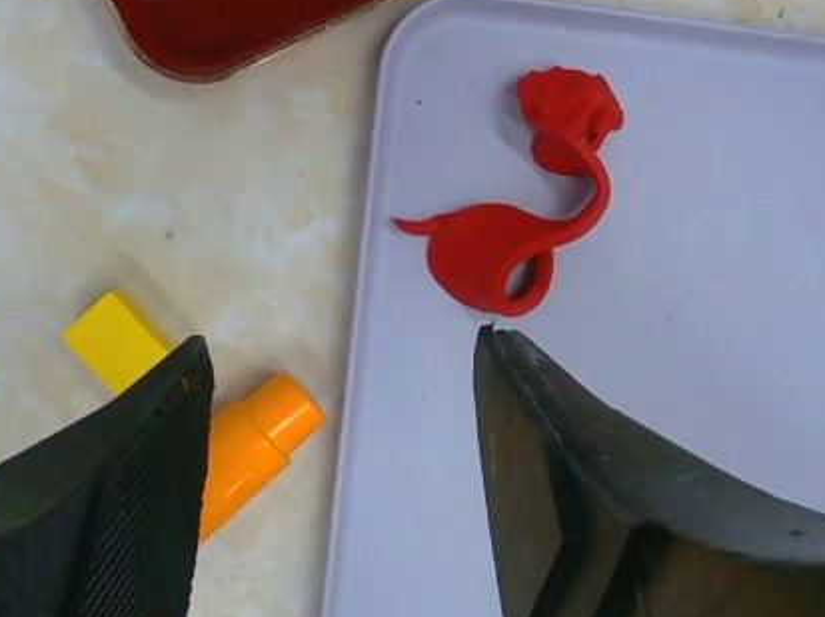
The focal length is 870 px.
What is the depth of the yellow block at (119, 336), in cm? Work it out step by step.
Real size ~ 2.8 cm
Endpoints: (84, 366), (144, 317)
Size in pixels = sqrt((144 - 84)**2 + (366 - 317)**2) = 77 px
Depth = focal length * real size / size in pixels = 870 * 2.8 / 77 = 31.6 cm
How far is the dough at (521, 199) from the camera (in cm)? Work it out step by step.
Real size ~ 10.2 cm
Endpoints: (444, 288), (614, 94)
Size in pixels = sqrt((614 - 444)**2 + (288 - 94)**2) = 258 px
Depth = focal length * real size / size in pixels = 870 * 10.2 / 258 = 34.4 cm
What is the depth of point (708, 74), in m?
0.35
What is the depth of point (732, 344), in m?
0.35
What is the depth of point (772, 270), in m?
0.35
